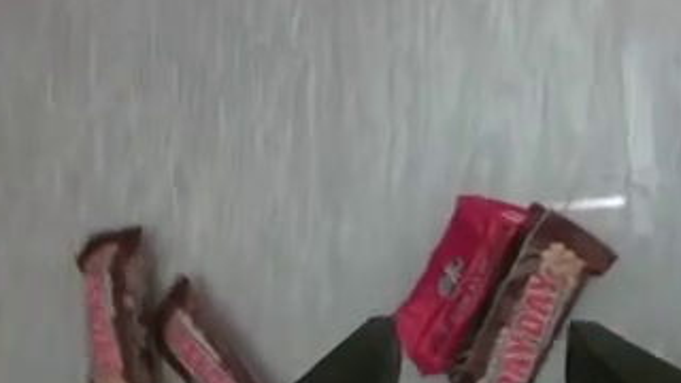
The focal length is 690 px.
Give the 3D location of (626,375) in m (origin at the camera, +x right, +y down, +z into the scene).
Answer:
(0.036, 0.023, 0.081)

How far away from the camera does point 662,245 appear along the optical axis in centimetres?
28.7

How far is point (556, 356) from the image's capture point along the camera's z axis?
0.296 m

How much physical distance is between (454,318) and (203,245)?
0.462ft

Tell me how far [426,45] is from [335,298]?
131 mm

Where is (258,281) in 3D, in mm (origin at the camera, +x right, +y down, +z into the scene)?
(-40, 46, 351)

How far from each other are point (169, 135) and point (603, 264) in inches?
9.07

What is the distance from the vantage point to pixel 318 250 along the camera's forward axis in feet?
1.123

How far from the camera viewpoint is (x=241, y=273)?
355 millimetres

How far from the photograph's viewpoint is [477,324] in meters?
0.290

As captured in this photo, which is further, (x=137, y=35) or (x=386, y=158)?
(x=137, y=35)

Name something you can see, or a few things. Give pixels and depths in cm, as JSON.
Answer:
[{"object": "brown bar", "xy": [505, 307], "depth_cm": 28.6}]

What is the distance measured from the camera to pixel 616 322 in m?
0.290

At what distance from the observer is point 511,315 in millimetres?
285

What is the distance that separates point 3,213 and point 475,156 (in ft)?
0.879

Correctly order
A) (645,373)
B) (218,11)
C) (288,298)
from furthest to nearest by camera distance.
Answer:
(218,11) > (288,298) > (645,373)

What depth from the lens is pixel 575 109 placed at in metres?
0.307
